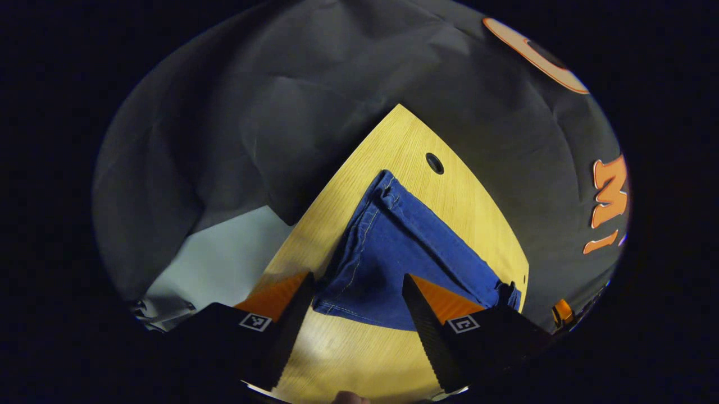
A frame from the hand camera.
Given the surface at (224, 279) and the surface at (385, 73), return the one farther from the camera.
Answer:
surface at (224, 279)
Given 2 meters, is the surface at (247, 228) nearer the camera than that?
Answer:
Yes
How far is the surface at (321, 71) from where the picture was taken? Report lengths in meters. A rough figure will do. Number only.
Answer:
0.32
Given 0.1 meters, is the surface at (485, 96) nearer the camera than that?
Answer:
No
